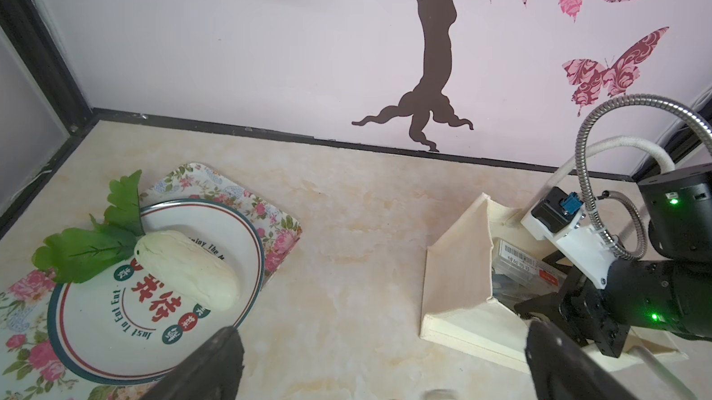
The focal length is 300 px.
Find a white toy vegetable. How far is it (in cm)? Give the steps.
Pixel: (172, 257)
Opposite edges: (140, 237), (237, 301)
Size in pixels = sqrt((237 - 140)**2 + (301 - 237)**2) = 116 px
Actual size ~ 12.7 cm
Depth = focal length * actual size / size in pixels = 300 * 12.7 / 116 = 32.8 cm
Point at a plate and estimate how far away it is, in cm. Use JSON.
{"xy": [124, 328], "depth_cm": 31.0}
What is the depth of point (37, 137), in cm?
44.2
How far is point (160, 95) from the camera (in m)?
0.51
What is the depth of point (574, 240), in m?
0.30
